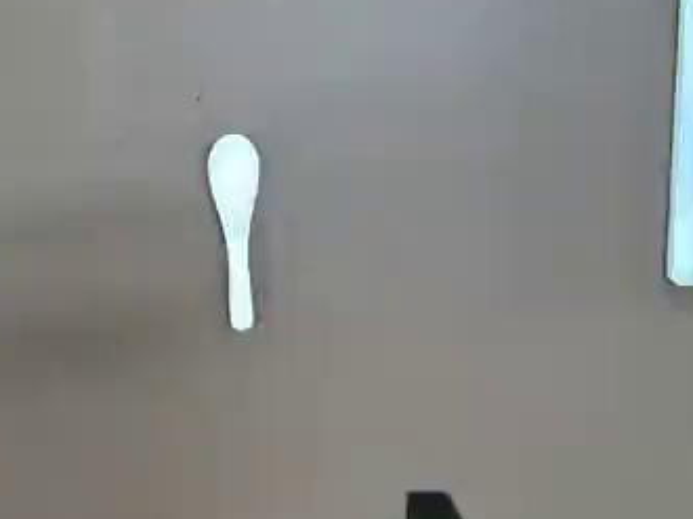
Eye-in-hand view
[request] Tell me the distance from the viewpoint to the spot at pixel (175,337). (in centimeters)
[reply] 61.0 centimeters
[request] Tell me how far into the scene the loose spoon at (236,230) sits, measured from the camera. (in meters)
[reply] 0.588 meters
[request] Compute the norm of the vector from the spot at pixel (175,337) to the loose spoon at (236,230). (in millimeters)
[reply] 97 millimeters
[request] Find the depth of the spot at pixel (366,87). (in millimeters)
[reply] 591 millimeters
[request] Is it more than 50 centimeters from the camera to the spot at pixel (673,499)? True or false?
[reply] True
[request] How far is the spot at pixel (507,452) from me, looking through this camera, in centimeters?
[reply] 66.9 centimeters
